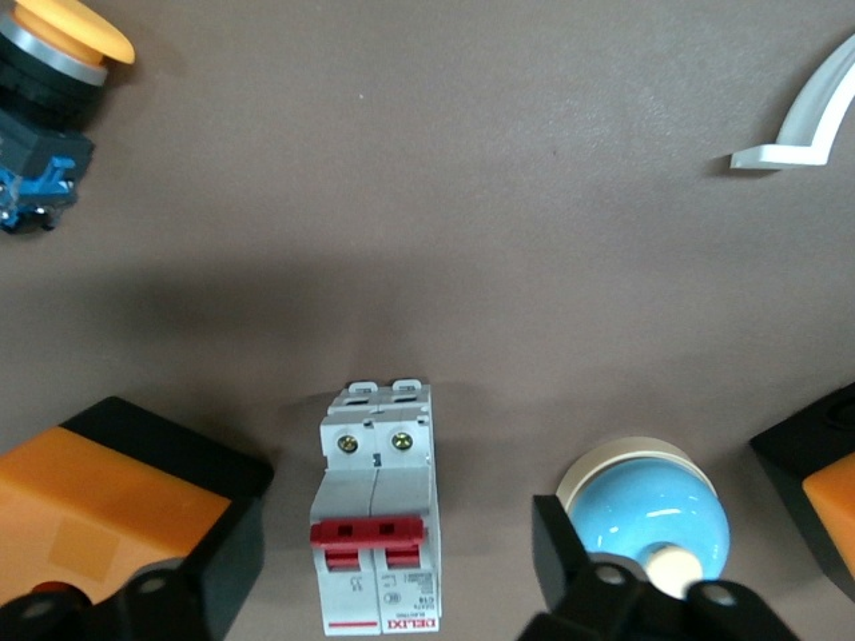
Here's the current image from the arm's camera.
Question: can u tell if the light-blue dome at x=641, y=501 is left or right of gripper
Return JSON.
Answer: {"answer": "right"}

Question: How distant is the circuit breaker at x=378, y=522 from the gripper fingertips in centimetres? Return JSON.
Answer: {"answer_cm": 2}

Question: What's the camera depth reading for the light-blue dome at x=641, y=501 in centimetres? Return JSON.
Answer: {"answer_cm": 18}

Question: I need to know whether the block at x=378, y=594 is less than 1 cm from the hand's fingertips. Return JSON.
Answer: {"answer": false}

